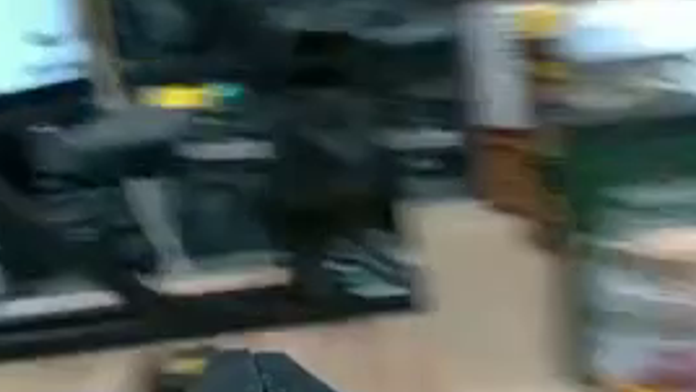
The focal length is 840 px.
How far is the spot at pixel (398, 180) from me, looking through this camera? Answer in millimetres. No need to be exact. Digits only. 586
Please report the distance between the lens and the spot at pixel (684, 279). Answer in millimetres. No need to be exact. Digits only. 368
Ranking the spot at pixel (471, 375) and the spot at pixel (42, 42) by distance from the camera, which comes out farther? spot at pixel (42, 42)
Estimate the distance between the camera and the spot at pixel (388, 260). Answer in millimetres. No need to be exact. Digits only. 787
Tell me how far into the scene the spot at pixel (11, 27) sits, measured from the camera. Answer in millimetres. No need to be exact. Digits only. 3046
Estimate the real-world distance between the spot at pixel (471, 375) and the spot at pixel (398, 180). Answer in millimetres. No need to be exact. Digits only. 150
